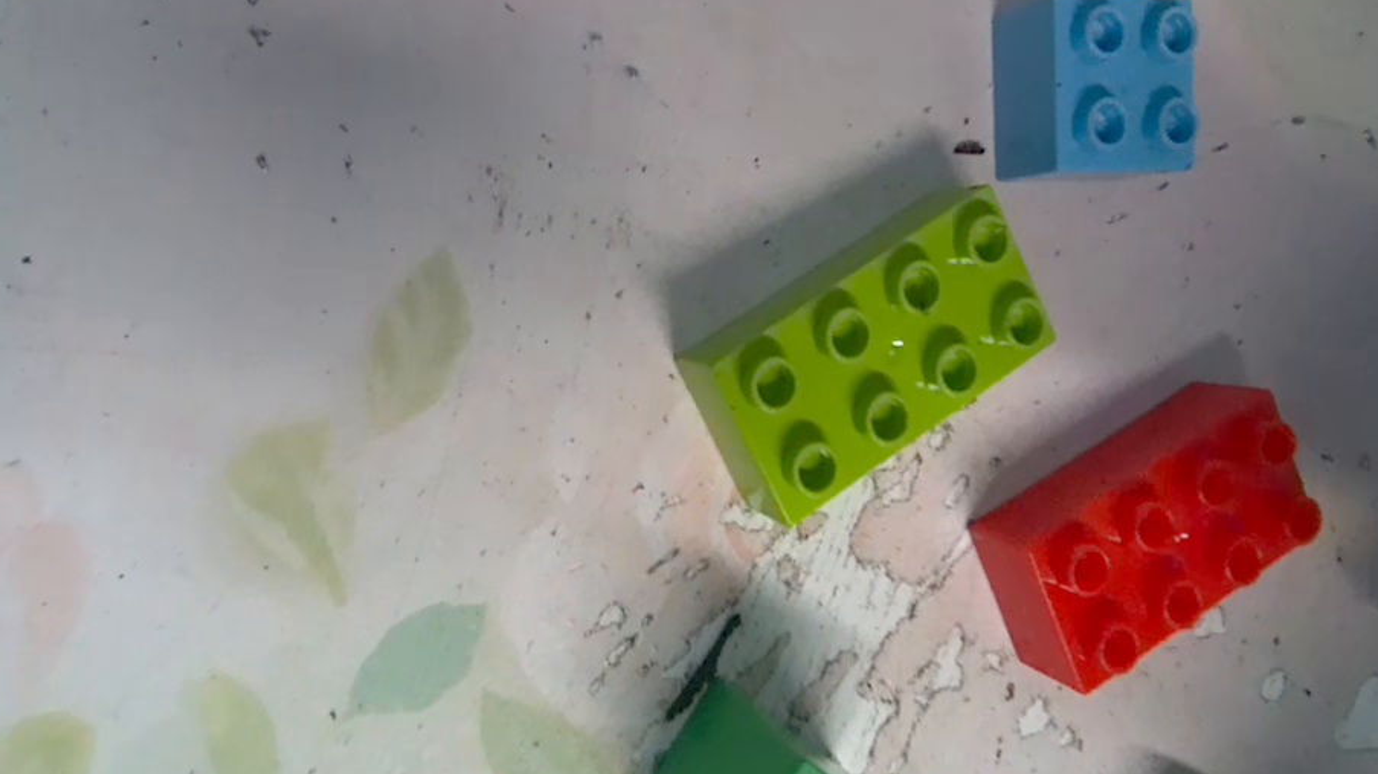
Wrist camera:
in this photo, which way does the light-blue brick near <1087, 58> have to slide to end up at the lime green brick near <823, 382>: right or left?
Left
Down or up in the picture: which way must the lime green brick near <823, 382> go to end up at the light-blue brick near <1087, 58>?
Up
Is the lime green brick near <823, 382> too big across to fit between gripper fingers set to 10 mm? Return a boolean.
True
